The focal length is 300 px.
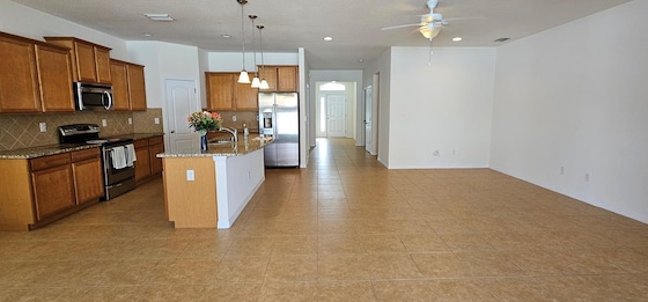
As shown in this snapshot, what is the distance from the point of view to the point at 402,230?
3.22 metres

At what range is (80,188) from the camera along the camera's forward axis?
387 cm

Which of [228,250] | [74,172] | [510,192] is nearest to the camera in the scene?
[228,250]

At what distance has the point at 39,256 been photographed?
9.20 ft

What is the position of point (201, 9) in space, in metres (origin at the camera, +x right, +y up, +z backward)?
(-1.52, 1.77, -3.76)

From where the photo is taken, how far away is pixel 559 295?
2.10m

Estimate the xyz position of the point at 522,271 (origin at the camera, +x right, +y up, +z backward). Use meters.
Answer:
(1.61, -0.97, -2.40)

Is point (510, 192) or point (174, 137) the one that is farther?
point (174, 137)

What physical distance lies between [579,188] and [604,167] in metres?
0.50

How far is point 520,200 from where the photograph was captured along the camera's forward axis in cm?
416

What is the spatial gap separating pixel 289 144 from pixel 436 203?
11.4ft

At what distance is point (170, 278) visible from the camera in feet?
7.90

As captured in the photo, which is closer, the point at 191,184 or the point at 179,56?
the point at 191,184

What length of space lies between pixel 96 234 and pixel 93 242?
222mm

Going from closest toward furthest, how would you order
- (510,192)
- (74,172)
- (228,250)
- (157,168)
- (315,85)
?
1. (228,250)
2. (74,172)
3. (510,192)
4. (157,168)
5. (315,85)

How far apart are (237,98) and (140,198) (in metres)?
3.04

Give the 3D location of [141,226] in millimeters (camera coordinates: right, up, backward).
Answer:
(-2047, -845, -3464)

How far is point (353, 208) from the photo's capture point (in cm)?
392

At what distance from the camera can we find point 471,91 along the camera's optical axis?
247 inches

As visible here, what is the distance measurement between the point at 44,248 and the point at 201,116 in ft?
6.28

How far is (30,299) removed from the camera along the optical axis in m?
2.19

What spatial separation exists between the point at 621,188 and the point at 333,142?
27.8 ft

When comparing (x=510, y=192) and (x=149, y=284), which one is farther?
(x=510, y=192)
